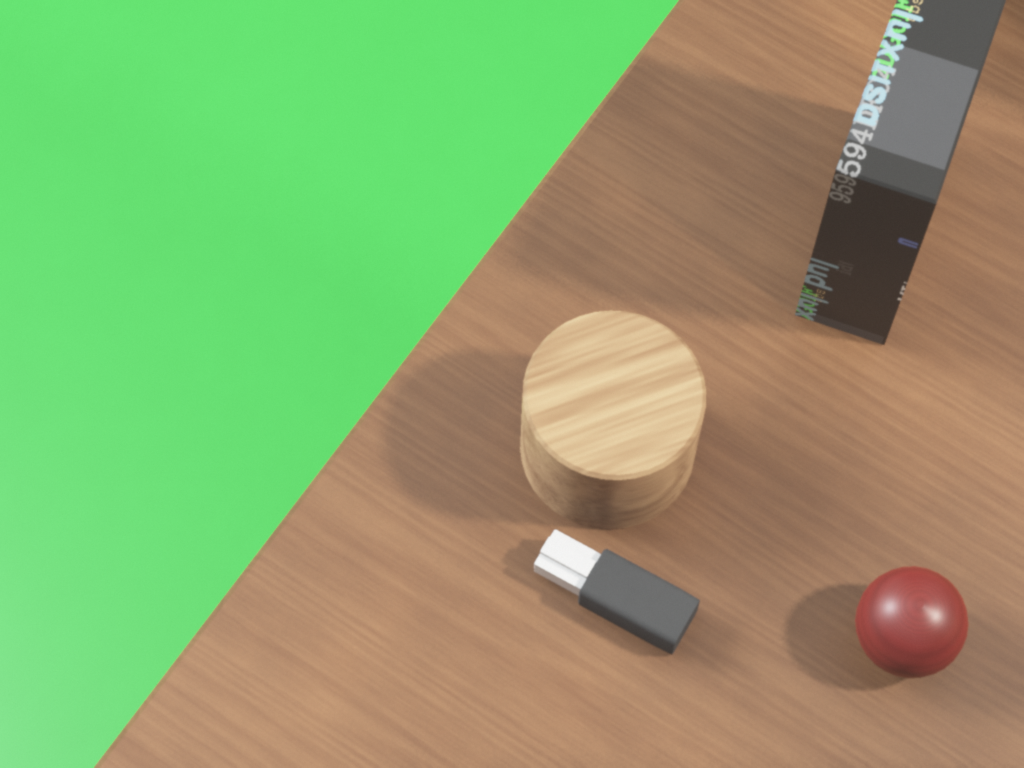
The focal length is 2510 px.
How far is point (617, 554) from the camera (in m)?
0.695
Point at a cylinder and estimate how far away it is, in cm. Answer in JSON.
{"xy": [611, 419], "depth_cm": 67.9}
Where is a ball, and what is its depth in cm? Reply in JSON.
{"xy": [911, 622], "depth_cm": 66.9}
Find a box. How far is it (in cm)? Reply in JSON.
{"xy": [896, 163], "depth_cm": 65.4}
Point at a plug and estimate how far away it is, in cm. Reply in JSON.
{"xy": [619, 591], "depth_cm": 69.0}
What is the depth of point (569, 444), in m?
0.676
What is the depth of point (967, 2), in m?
0.673
